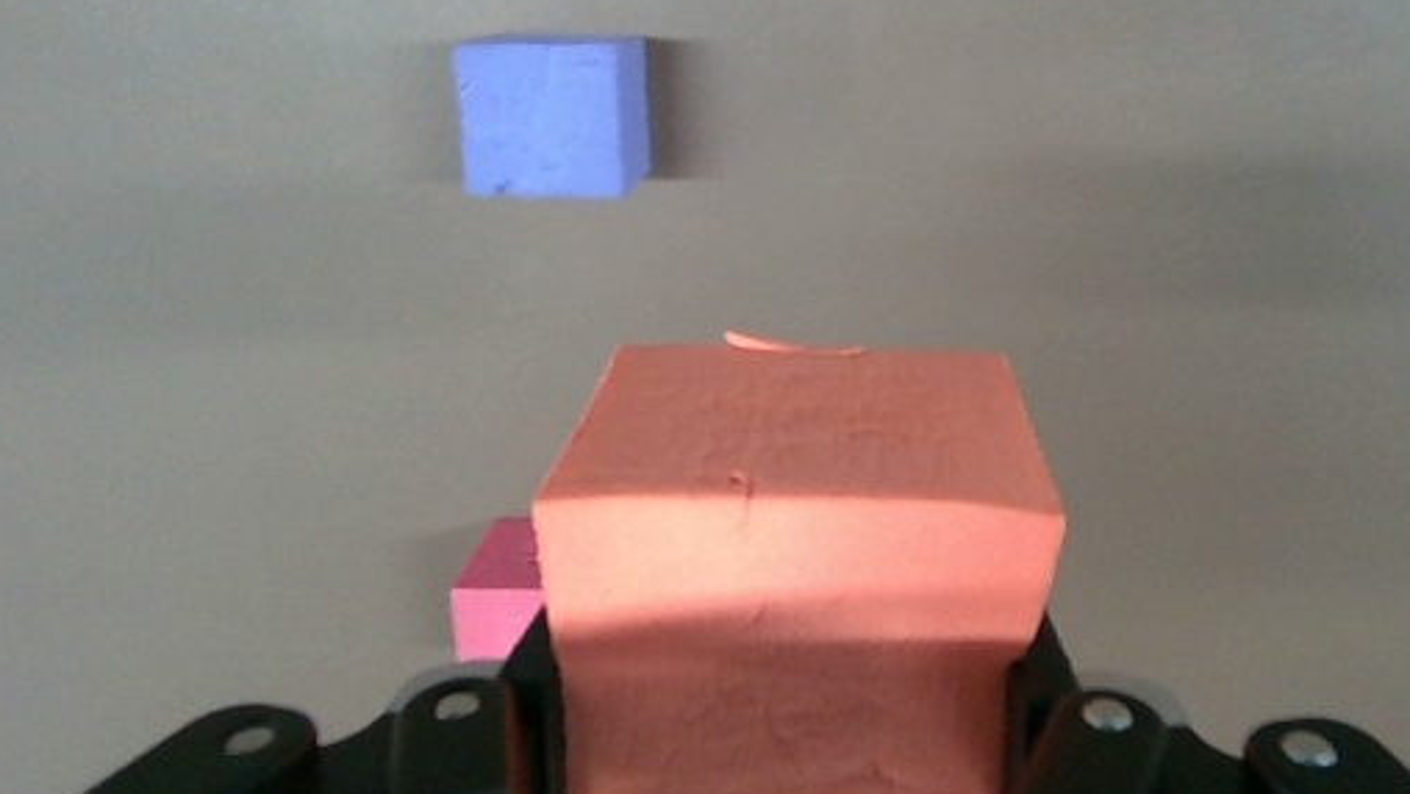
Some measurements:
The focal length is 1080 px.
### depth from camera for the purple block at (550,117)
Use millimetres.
408 mm

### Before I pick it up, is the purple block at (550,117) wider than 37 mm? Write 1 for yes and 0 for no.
1

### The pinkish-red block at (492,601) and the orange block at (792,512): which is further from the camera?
The pinkish-red block

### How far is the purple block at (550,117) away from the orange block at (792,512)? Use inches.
12 in

